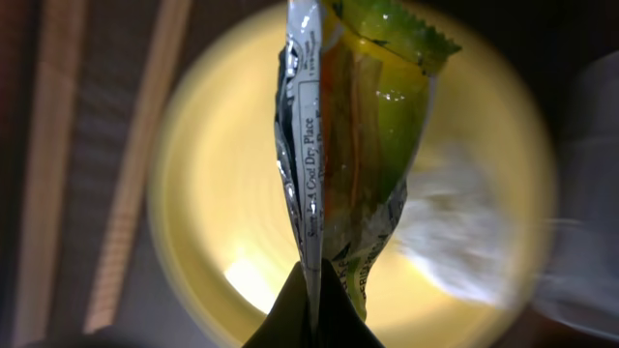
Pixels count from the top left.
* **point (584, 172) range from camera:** 153 mm
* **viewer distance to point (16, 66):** 186 mm
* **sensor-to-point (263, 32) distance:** 155 mm
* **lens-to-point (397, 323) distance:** 167 mm
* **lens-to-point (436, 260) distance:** 161 mm
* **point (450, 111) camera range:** 157 mm
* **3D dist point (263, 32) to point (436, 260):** 145 mm
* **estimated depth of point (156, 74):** 178 mm
